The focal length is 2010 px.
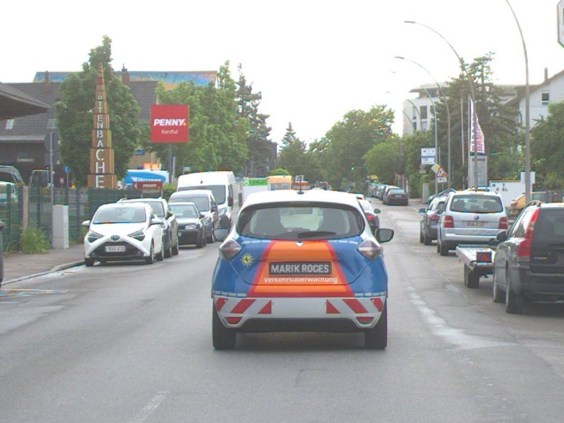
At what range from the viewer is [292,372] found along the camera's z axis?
1817 cm

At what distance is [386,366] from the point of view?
721 inches

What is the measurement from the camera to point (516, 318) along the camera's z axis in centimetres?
2542

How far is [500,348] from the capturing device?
2039 cm

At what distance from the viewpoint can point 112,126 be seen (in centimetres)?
7725

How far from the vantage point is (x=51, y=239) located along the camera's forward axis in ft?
173

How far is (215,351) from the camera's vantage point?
65.2ft
